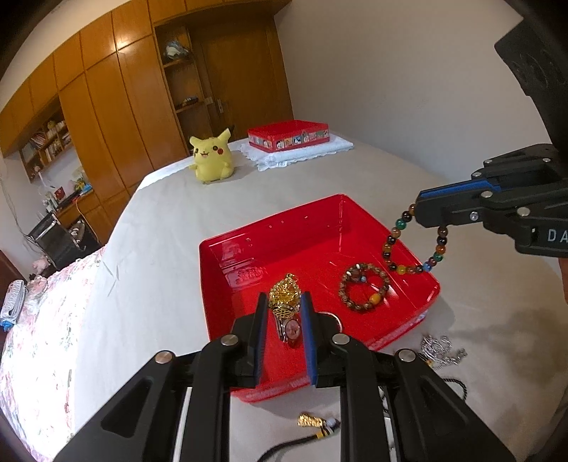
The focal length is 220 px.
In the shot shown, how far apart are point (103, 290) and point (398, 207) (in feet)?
2.22

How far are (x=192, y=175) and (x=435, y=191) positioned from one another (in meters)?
0.81

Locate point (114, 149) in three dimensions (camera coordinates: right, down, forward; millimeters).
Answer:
(-1600, -870, 1448)

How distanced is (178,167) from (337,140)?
28.01 inches

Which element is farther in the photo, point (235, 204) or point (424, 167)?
point (424, 167)

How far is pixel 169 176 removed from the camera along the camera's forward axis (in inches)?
31.95

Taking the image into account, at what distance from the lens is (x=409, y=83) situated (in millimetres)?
807

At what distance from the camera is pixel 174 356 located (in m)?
0.07

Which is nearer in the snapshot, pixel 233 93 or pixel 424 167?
pixel 424 167

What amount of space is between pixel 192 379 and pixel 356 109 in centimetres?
176.5

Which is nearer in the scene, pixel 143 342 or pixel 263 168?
pixel 143 342

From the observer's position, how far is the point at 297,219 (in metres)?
0.35

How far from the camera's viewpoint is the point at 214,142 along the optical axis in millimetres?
574

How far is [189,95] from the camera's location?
1662mm

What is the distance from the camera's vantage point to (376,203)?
16.91 inches

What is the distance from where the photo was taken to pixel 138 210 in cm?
62.4

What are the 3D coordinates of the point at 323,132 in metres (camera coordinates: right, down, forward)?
(0.142, -0.402, 0.722)
